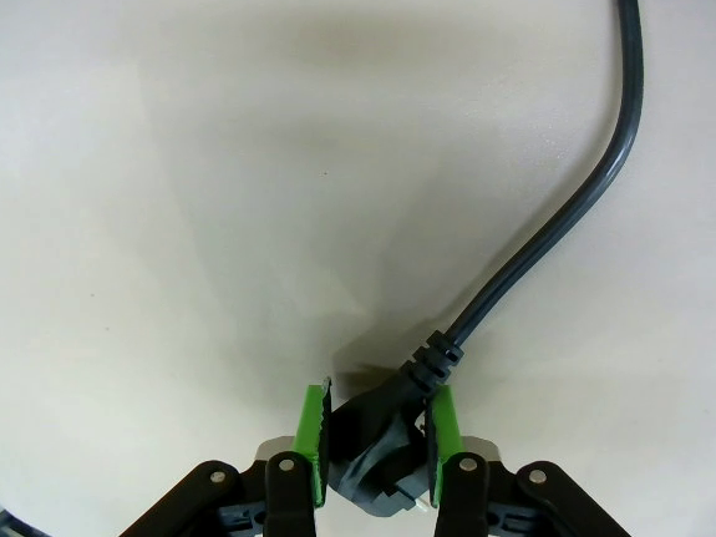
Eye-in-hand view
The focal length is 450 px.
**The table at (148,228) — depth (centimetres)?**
15.2 centimetres

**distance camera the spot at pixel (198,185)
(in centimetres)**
14.4 centimetres

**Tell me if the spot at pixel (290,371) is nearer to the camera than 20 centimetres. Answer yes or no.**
Yes

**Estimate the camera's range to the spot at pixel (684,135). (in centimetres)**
11.5 centimetres

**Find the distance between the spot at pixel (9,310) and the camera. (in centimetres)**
18.0 centimetres

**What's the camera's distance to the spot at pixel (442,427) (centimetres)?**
11.6 centimetres

